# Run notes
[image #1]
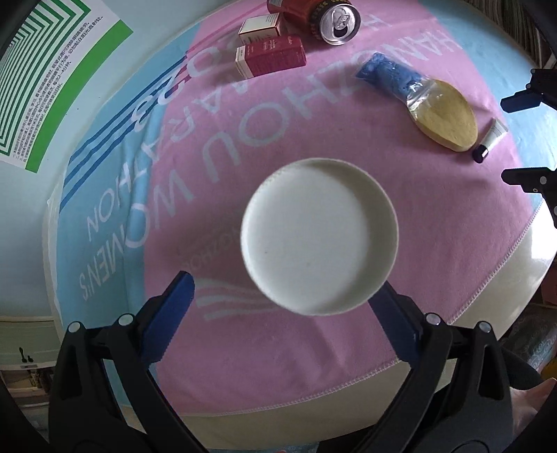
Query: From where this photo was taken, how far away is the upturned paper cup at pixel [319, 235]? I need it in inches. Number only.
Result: 2.8
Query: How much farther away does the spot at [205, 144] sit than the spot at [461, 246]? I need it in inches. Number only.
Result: 2.9
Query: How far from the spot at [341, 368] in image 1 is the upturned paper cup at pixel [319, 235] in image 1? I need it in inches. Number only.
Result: 5.1
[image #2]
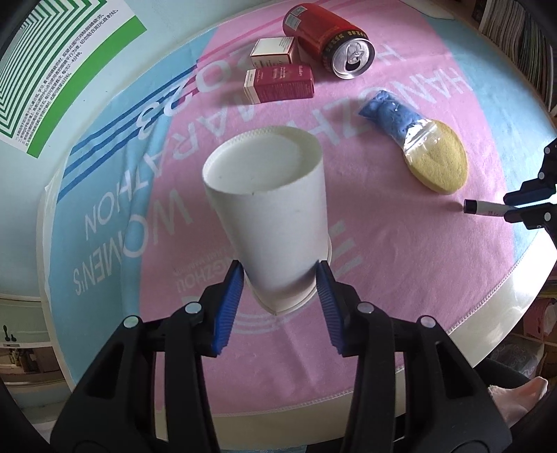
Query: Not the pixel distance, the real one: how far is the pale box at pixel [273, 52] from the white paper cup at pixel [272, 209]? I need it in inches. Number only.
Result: 7.7
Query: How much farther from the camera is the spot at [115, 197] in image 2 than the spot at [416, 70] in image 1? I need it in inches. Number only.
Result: 3.4
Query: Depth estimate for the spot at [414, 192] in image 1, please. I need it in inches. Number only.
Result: 5.4
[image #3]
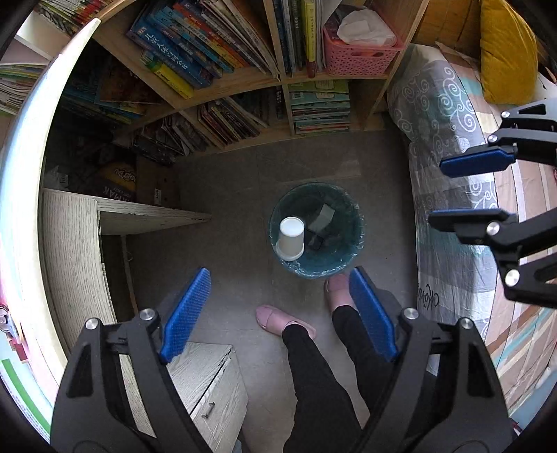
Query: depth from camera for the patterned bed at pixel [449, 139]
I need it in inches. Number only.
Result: 14.9
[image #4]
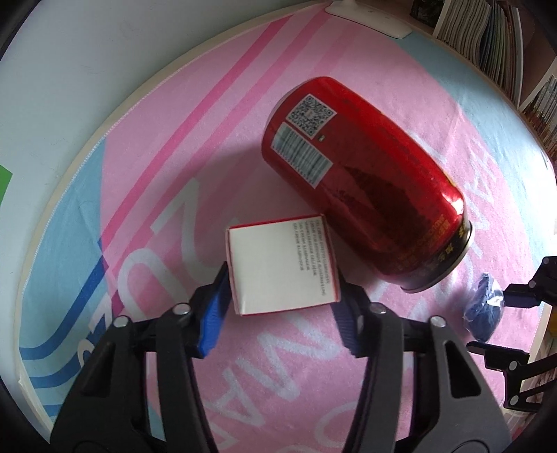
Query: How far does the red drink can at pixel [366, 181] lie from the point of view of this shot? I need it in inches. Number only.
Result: 3.1
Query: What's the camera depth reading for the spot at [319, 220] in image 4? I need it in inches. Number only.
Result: 3.7
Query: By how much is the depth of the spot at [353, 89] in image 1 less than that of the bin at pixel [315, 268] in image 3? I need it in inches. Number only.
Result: 15.6
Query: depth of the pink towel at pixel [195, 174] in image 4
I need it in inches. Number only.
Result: 5.8
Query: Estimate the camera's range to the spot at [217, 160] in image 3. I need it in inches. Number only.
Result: 33.8
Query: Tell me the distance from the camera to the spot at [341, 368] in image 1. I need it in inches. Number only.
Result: 5.1
